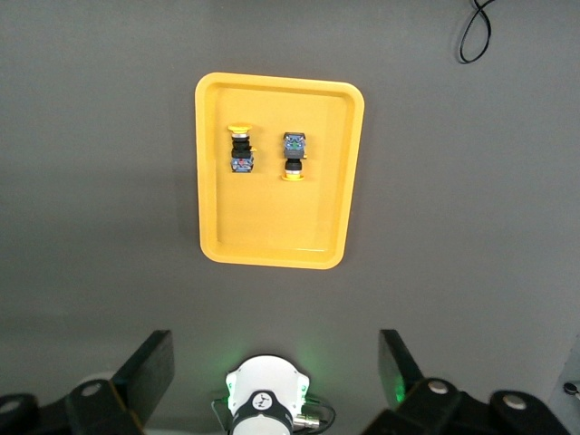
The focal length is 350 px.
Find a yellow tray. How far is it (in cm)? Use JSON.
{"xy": [265, 219], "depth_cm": 65.9}
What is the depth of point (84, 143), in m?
0.610
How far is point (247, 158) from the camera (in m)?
0.587
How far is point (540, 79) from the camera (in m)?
0.558
